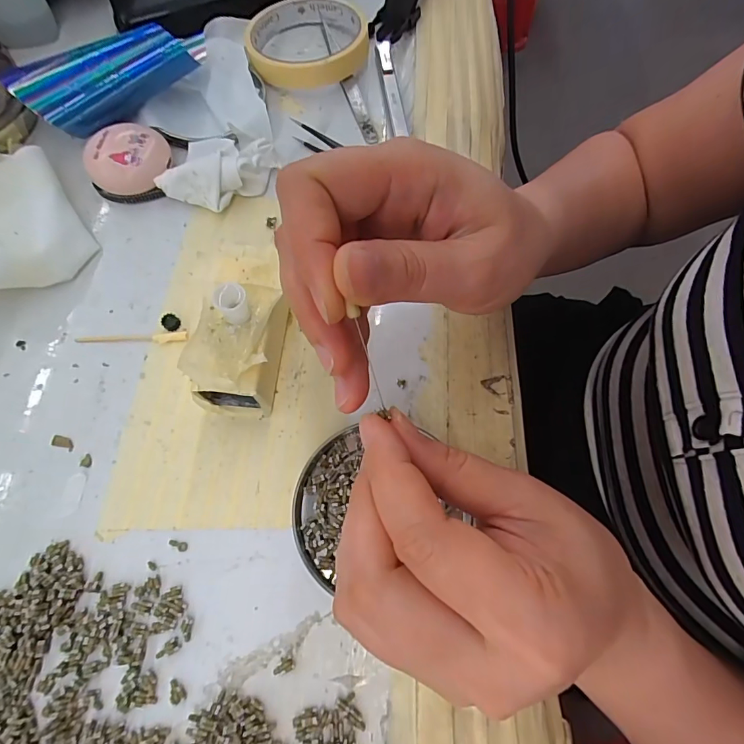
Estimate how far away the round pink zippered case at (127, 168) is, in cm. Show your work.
Edges: (83, 163), (173, 163)
Real span ~ 5.6 cm
Apparent span = 173 - 83 = 90 px
Focal length ~ 430 px
Distance from the camera = focal length * real span / apparent span = 430 * 5.6 / 90 = 26.8 cm
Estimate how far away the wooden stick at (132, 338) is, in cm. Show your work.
Edges: (78, 343), (188, 336)
Real span ~ 5.9 cm
Apparent span = sqrt((188 - 78)**2 + (343 - 336)**2) = 110 px
Distance from the camera = focal length * real span / apparent span = 430 * 5.9 / 110 = 23.1 cm
